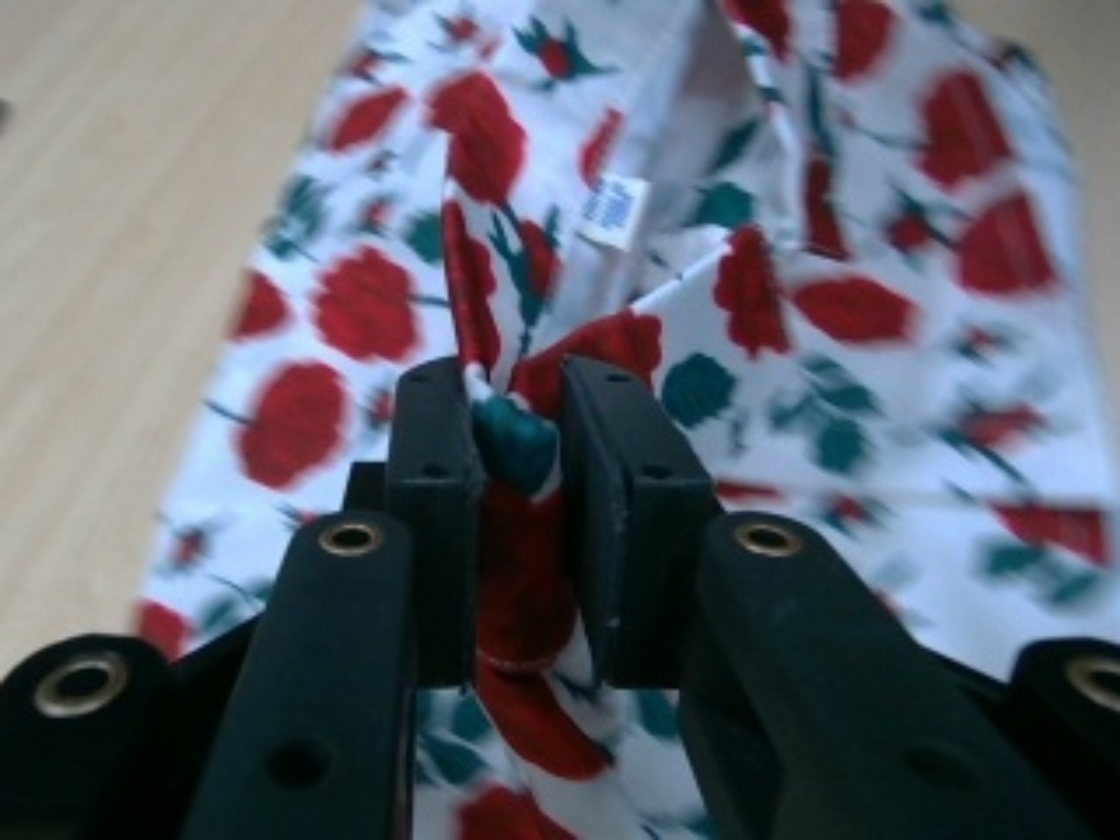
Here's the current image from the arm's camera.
Could you tell me the width of the small white tag seen at column 617, row 201?
about 0.5 inches
Estimate the distance from the camera to the fabric seen at column 733, row 197.
about 7.7 inches
Estimate the true distance between the fabric seen at column 733, row 197 and the small white tag seen at column 617, row 201.
about 1.5 inches
